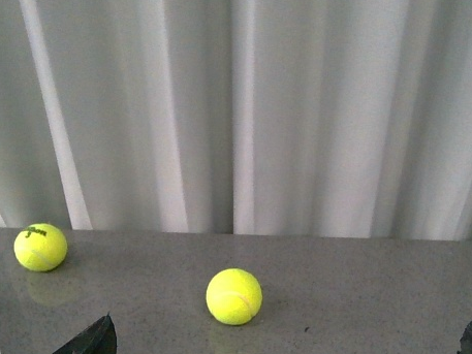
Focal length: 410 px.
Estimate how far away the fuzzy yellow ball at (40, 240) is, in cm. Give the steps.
True span ≈ 6.6 cm
Endpoints: (40, 224), (40, 270)
Span in pixels = 270 − 224 = 46 px
Depth = focal length × true span / span in pixels = 410 × 6.6 / 46 = 58.8 cm
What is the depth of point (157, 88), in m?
0.579
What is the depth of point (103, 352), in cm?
9.2
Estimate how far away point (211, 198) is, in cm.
69.3
